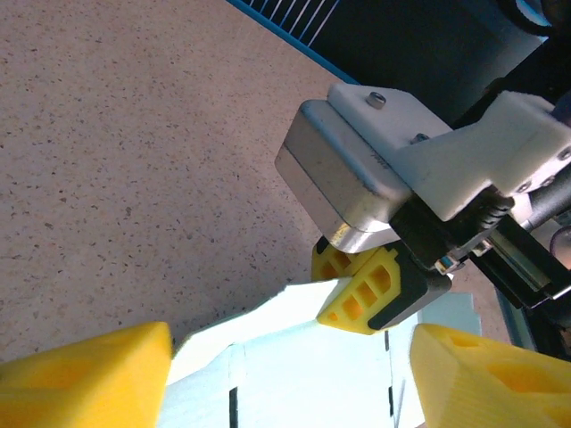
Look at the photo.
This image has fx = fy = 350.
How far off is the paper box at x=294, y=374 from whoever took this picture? 0.169m
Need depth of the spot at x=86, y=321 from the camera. 0.187m
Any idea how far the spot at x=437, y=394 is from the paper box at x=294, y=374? 0.103m
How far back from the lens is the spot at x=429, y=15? 0.516m
